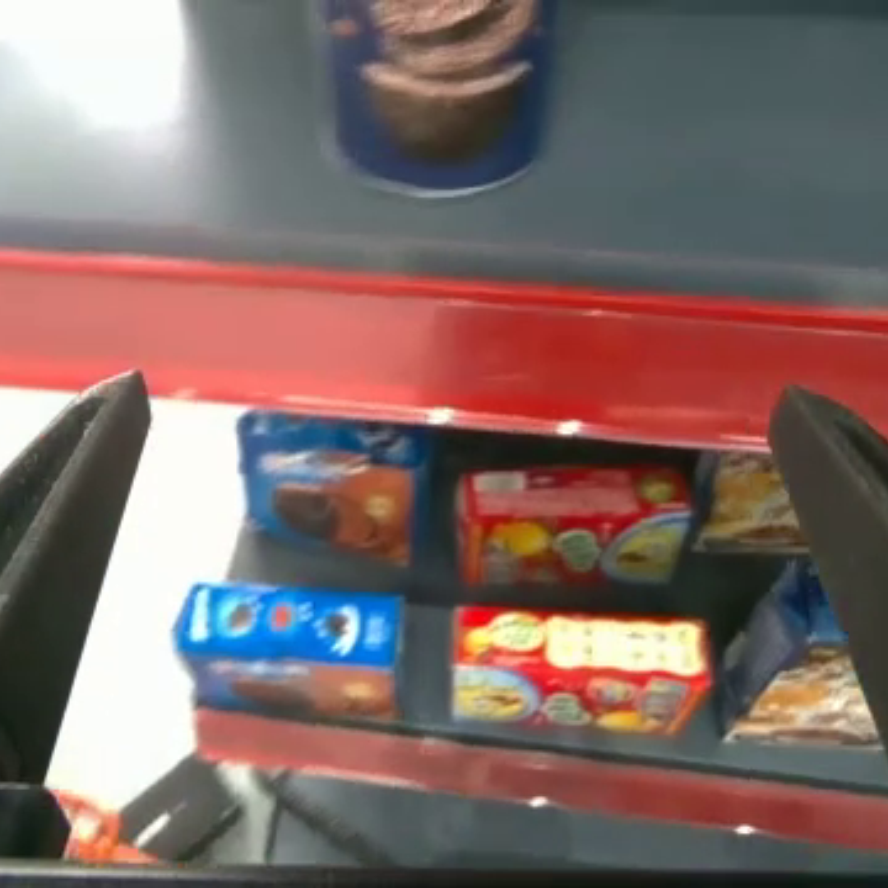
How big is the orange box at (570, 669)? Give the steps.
True size ~ 15.1 cm
Opposite edges: (455, 662), (711, 679)
Size in pixels = sqrt((711 - 455)**2 + (679 - 662)**2) = 257 px
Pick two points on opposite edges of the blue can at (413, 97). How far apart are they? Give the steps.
True size ~ 5.7 cm
Opposite edges: (334, 97), (543, 97)
Size in pixels = 543 - 334 = 209 px
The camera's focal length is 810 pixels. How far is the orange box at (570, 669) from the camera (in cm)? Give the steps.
Distance from the camera = focal length * true size / size in pixels = 810 * 15.1 / 257 = 47.6 cm
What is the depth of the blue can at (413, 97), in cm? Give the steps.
Distance from the camera = focal length * true size / size in pixels = 810 * 5.7 / 209 = 22.1 cm
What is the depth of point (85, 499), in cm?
10.2
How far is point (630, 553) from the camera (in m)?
0.570
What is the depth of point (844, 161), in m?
0.232
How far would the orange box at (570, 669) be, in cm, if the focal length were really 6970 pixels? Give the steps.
Distance from the camera = focal length * true size / size in pixels = 6970 * 15.1 / 257 = 409.5 cm
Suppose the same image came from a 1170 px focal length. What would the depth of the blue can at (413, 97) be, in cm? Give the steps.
Distance from the camera = focal length * true size / size in pixels = 1170 * 5.7 / 209 = 31.9 cm
